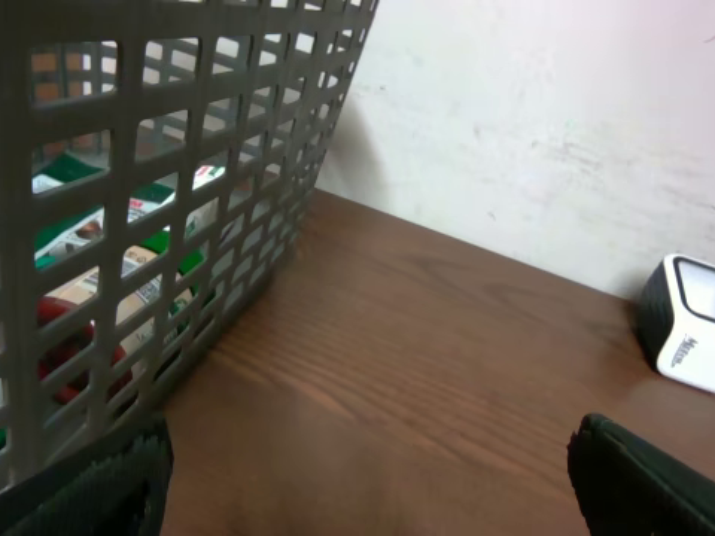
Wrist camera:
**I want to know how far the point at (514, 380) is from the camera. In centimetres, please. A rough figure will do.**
41 centimetres

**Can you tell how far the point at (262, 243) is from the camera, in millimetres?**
341 millimetres

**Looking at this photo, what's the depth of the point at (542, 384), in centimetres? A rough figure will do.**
41 centimetres

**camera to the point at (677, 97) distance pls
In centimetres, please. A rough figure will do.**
50 centimetres

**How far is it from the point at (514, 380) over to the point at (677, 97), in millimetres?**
353 millimetres

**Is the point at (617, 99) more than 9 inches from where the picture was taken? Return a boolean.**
true

